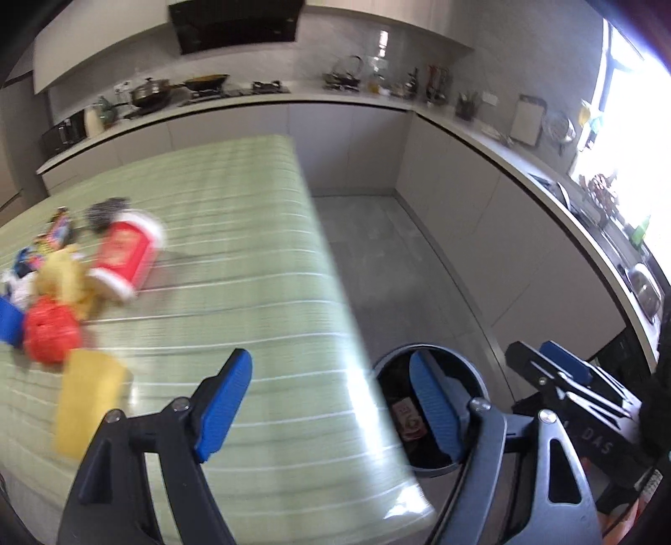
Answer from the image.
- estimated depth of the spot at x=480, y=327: 44.3 inches
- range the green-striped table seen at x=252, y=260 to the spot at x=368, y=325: 36.0 inches
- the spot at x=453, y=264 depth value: 50.5 inches
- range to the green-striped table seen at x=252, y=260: 10.0 inches
